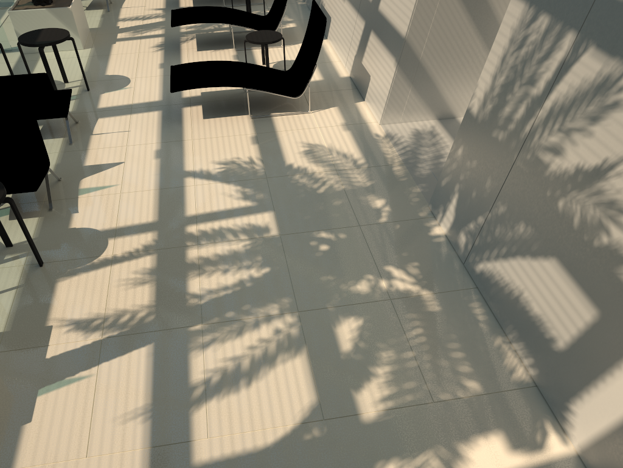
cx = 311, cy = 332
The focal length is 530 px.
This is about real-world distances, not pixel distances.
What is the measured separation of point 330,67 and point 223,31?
2633 millimetres

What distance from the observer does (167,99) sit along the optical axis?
767 cm

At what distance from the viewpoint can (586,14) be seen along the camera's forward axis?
11.7 ft

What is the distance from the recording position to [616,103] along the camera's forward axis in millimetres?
3305

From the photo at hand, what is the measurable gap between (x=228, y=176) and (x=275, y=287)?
2.06 m

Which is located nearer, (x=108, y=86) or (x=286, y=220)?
(x=286, y=220)

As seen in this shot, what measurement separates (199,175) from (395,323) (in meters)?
3.17

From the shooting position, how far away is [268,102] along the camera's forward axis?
7549 mm

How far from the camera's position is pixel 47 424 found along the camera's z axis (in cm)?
379

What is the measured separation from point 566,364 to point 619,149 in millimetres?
1411

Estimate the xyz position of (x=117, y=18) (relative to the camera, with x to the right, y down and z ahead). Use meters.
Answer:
(-3.79, -6.13, 10.37)

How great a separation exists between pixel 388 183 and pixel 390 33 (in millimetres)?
2198

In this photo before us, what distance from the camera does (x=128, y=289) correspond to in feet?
15.7

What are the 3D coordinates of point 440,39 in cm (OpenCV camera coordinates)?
(155, -351, 637)

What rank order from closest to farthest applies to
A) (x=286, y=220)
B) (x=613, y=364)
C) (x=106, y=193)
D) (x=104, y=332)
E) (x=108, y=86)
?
1. (x=613, y=364)
2. (x=104, y=332)
3. (x=286, y=220)
4. (x=106, y=193)
5. (x=108, y=86)

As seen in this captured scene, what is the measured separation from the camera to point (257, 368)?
412 centimetres

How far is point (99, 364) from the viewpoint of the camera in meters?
4.18

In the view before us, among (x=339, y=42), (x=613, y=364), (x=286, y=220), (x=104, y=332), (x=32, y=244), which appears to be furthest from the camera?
(x=339, y=42)

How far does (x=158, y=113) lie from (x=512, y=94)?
495cm

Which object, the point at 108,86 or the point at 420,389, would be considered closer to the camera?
the point at 420,389

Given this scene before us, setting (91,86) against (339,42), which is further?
(339,42)

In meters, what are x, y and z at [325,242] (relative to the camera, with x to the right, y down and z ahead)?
(0.14, -0.89, 5.24)

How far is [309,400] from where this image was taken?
3.91 metres
